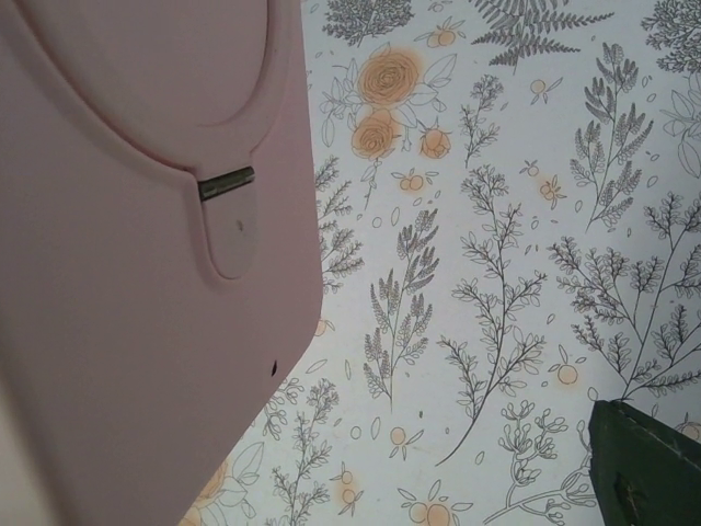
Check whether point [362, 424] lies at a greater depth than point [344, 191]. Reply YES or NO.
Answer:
NO
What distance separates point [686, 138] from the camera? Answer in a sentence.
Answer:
The range from the camera to point [686, 138] is 227 mm.
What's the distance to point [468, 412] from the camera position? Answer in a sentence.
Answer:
The photo places point [468, 412] at a depth of 230 mm.
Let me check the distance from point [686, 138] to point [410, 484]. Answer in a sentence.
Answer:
The estimated distance from point [410, 484] to point [686, 138] is 223 mm.
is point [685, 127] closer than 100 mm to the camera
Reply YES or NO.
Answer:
NO
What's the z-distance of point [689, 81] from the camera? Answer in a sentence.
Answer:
From the lens, point [689, 81] is about 233 mm away.
